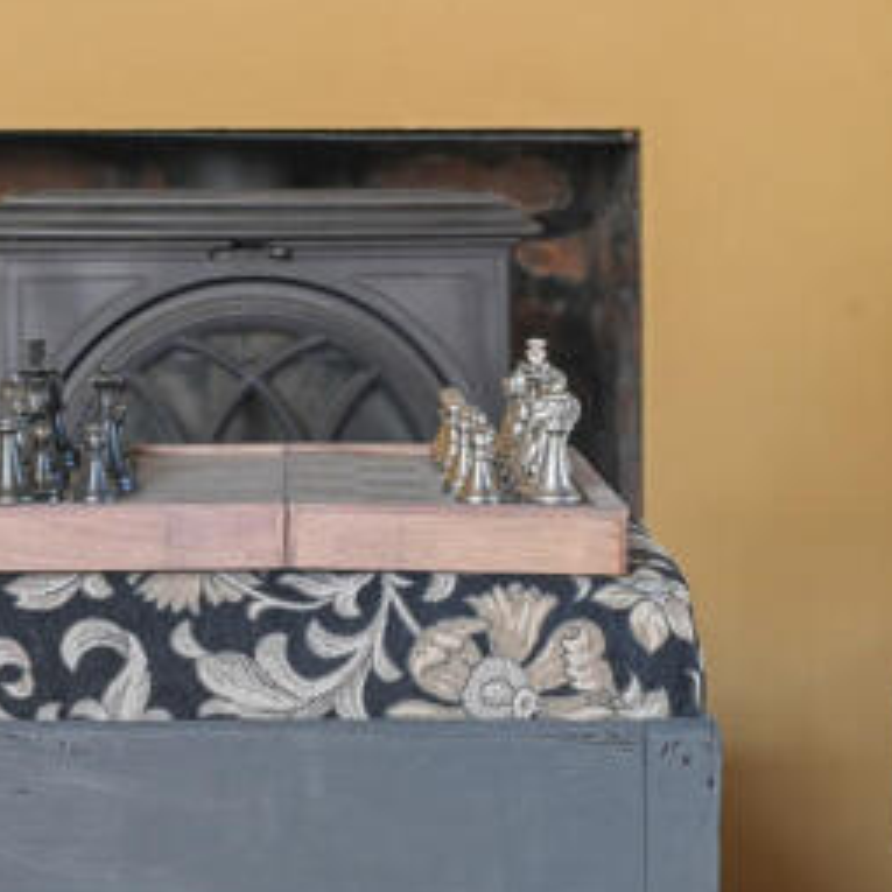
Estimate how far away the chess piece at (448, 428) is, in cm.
275.0
